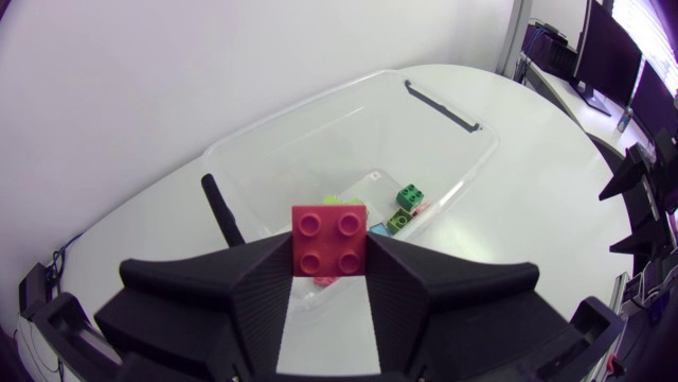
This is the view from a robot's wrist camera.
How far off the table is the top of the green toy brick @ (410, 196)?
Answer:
2.7 centimetres
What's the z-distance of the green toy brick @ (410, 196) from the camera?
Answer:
35.3 centimetres
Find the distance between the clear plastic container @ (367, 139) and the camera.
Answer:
36.2 centimetres
